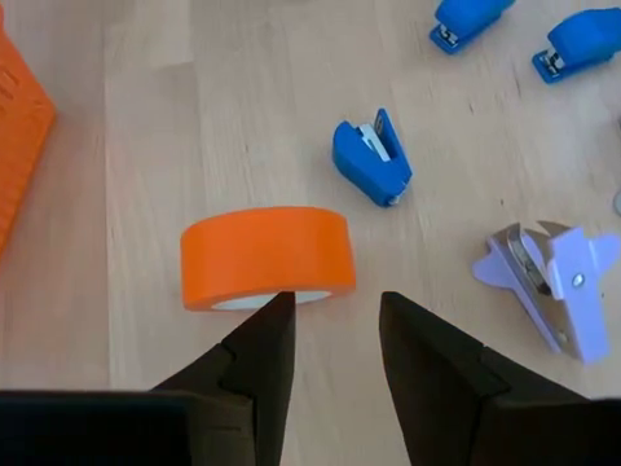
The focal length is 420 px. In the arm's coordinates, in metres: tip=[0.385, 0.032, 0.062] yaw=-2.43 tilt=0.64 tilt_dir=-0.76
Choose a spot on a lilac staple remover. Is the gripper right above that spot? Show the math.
Lilac staple remover: at (556, 275)
Spot straight below the gripper: (335, 328)
Error right in the image ≈ 0.073 m
Error up in the image ≈ 0.014 m
Image right, in the arm's axes = (cos(yaw), sin(yaw)) = (cos(-2.43), sin(-2.43)) = (-0.757, -0.653)
Image up, in the arm's axes = (-sin(yaw), cos(yaw)) = (0.653, -0.757)
Move = error right × image right + error up × image up = 0.073 × (-0.757, -0.653) + 0.014 × (0.653, -0.757) = (-0.046, -0.058) m
New position = tip + move = (0.385, 0.032) + (-0.046, -0.058) = (0.339, -0.026) m
Distance to move = √((-0.046)² + (-0.058)²) = 0.074 m
Lined up (within 0.02 m)? 0.074 ≥ 0.02, so no
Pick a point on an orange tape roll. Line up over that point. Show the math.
Orange tape roll: at (267, 259)
Spot straight below the gripper: (335, 328)
Error right in the image ≈ -0.020 m
Error up in the image ≈ 0.016 m
Image right, in the arm's axes = (cos(yaw), sin(yaw)) = (cos(-2.43), sin(-2.43)) = (-0.757, -0.653)
Image up, in the arm's axes = (-sin(yaw), cos(yaw)) = (0.653, -0.757)
Move = error right × image right + error up × image up = -0.020 × (-0.757, -0.653) + 0.016 × (0.653, -0.757) = (0.026, 0.001) m
New position = tip + move = (0.385, 0.032) + (0.026, 0.001) = (0.411, 0.033) m
Distance to move = √(0.026² + 0.001²) = 0.026 m
Already lined up (within 0.02 m)? 0.026 ≥ 0.02, so no
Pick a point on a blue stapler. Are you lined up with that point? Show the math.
Blue stapler: at (373, 146)
Spot straight below the gripper: (335, 328)
Error right in the image ≈ 0.017 m
Error up in the image ≈ 0.074 m
Image right, in the arm's axes = (cos(yaw), sin(yaw)) = (cos(-2.43), sin(-2.43)) = (-0.757, -0.653)
Image up, in the arm's axes = (-sin(yaw), cos(yaw)) = (0.653, -0.757)
Move = error right × image right + error up × image up = 0.017 × (-0.757, -0.653) + 0.074 × (0.653, -0.757) = (0.035, -0.067) m
New position = tip + move = (0.385, 0.032) + (0.035, -0.067) = (0.420, -0.035) m
Distance to move = √(0.035² + (-0.067)²) = 0.076 m
Lined up (within 0.02 m)? 0.076 ≥ 0.02, so no
